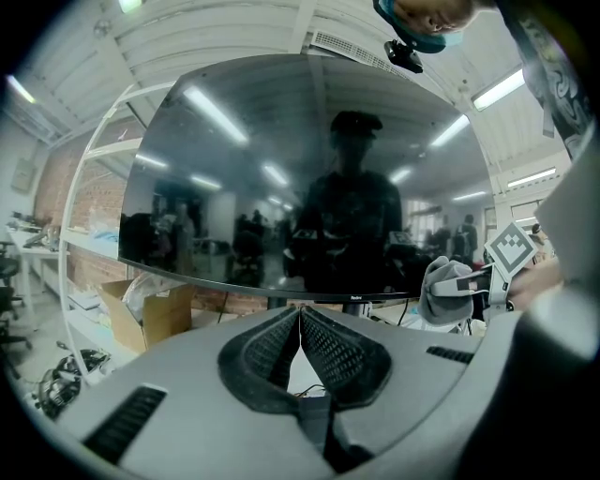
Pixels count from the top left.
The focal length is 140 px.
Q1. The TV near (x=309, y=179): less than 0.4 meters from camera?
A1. yes

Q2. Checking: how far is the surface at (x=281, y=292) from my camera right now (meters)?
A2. Around 0.251 meters.

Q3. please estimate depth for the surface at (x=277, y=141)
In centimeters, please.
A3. Maybe 25.0 centimeters.

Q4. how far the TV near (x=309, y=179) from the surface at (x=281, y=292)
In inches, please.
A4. Just about 8.5 inches.

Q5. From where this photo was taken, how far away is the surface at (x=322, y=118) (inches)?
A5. Maybe 9.7 inches.

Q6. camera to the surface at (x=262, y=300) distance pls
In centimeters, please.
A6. It's about 103.5 centimeters away.

